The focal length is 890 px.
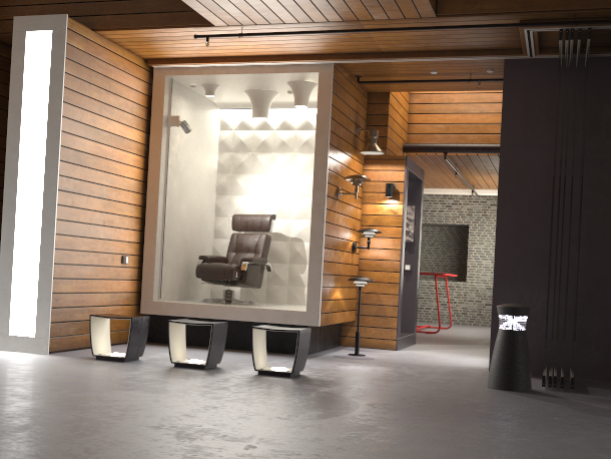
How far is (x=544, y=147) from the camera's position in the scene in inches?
341

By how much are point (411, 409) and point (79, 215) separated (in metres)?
4.01

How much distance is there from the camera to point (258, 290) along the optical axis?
1095 cm

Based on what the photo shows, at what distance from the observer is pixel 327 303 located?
9277mm

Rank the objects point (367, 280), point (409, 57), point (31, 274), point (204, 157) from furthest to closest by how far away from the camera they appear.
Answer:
point (204, 157) > point (367, 280) > point (409, 57) > point (31, 274)

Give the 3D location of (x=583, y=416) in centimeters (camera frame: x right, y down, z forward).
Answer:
(185, 124, 596)

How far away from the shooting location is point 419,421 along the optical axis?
5326mm

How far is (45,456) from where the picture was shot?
375 centimetres

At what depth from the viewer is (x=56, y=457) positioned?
147 inches

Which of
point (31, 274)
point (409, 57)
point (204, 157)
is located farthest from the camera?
point (204, 157)

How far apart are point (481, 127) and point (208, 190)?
369 centimetres

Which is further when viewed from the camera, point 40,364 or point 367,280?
point 367,280

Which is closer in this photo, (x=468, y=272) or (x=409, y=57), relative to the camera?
(x=409, y=57)

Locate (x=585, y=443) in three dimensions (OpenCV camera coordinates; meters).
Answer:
(1.54, 1.18, 4.91)

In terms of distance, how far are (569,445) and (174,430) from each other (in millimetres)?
2120

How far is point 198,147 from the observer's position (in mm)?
10598

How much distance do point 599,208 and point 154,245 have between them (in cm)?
453

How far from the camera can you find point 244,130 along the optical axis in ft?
36.6

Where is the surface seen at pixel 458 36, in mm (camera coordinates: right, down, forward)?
(1376, -1740, 8165)

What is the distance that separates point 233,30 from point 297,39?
0.63m

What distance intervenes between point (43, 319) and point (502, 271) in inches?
172

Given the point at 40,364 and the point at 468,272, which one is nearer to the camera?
the point at 40,364

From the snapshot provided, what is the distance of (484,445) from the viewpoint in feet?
15.3
